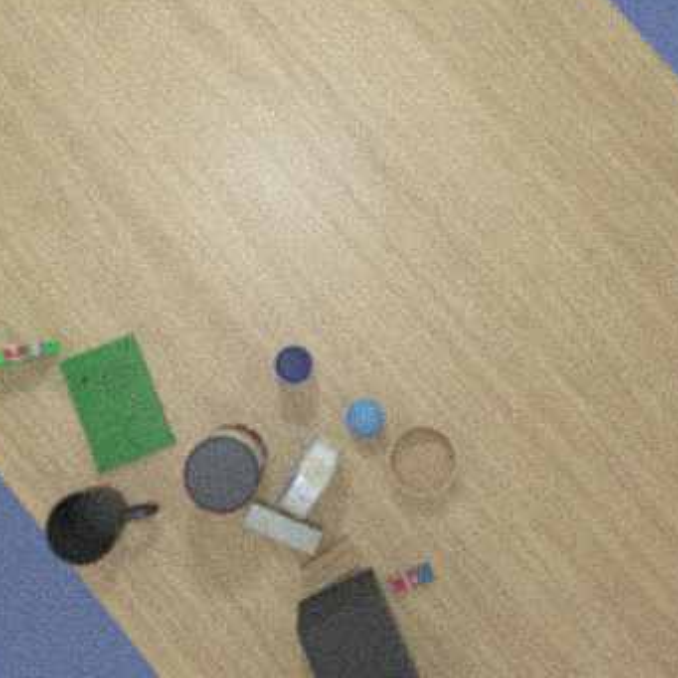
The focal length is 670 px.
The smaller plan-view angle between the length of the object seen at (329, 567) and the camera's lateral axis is 33 degrees.
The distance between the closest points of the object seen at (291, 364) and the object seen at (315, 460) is 0.057 m.
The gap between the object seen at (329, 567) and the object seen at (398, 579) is 0.037 m.
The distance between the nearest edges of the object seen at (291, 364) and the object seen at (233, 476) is 0.067 m.
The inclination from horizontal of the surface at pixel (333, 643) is 0 degrees.
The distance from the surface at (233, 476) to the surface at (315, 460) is 0.084 m.
